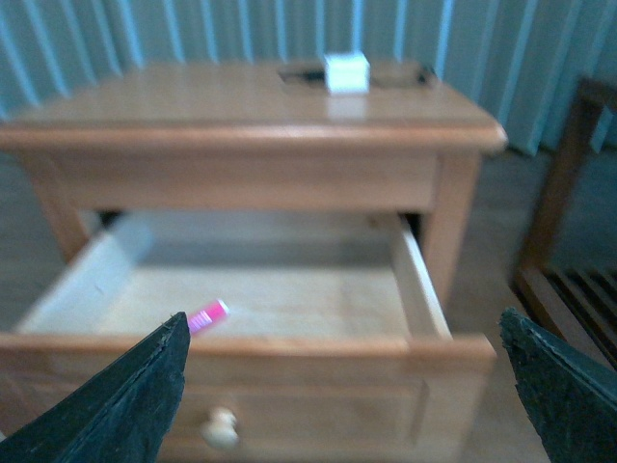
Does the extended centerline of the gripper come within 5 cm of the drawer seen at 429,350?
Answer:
No.
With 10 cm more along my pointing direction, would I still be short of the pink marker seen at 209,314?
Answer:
Yes.
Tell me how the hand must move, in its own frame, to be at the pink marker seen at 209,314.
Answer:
11.9 cm to the left, 21.8 cm down and 24.7 cm forward.
